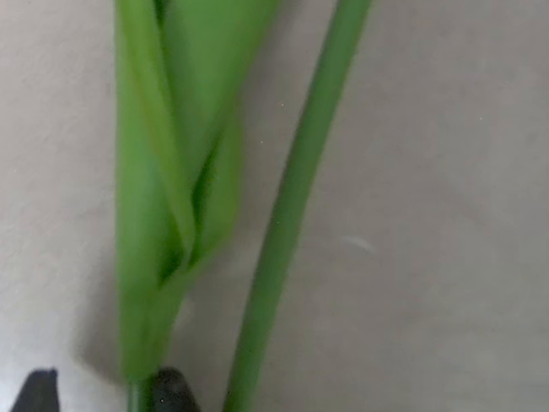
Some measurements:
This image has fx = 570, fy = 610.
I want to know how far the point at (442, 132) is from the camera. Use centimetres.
10.5 cm
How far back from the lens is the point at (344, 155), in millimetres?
105 mm
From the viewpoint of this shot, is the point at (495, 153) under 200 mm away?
Yes
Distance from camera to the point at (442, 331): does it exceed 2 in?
Yes
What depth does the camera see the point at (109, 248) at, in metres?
0.105 m
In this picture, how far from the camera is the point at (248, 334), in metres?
0.108 m
